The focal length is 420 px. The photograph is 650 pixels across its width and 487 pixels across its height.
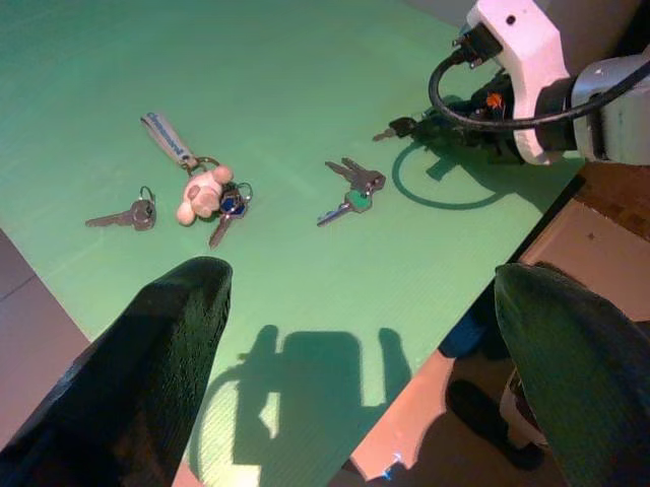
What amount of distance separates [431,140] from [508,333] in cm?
30.5

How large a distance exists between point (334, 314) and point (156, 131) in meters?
0.23

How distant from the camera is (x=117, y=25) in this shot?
1.461 ft

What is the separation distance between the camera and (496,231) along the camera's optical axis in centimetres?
33.1

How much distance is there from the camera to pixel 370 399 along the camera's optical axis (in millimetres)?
265

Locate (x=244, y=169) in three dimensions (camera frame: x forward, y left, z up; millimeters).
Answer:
(349, 73, 66)

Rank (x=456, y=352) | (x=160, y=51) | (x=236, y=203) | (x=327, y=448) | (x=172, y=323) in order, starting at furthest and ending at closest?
(x=456, y=352)
(x=160, y=51)
(x=236, y=203)
(x=327, y=448)
(x=172, y=323)

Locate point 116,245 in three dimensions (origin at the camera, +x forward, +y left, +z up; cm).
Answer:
(30.8, 16.1, 0.2)

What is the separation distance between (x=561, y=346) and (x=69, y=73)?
0.48m

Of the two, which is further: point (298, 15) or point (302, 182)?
point (298, 15)

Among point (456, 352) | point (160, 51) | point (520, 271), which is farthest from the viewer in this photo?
point (456, 352)

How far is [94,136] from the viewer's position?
1.186ft

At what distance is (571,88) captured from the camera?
249 mm

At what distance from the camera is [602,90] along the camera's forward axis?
0.23 meters

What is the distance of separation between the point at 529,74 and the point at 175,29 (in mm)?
374

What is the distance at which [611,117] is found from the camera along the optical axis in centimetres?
23.4

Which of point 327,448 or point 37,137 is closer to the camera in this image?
point 327,448

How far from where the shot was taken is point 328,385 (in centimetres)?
26.7

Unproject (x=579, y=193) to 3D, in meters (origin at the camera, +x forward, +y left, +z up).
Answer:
(0.959, -0.587, 0.128)

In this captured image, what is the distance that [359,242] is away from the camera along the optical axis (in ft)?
1.05

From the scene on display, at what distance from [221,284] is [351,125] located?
0.31m

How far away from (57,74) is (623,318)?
1.628 ft

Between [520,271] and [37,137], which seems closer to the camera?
[520,271]
